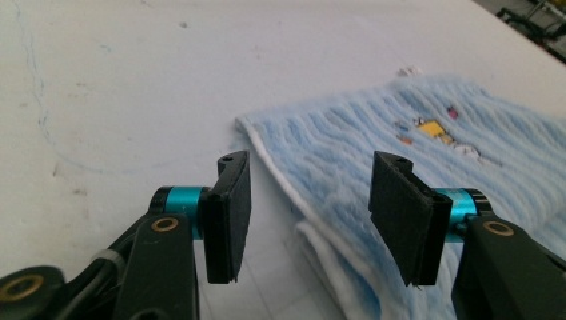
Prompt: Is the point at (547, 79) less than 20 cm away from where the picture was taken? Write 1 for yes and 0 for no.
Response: 0

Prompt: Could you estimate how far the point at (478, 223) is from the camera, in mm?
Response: 67 mm.

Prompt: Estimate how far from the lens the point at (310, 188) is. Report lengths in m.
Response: 0.145 m.

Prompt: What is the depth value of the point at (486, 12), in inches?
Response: 18.9 in.

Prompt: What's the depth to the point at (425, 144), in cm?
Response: 19.7 cm.

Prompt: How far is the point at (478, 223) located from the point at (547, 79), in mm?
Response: 444 mm.

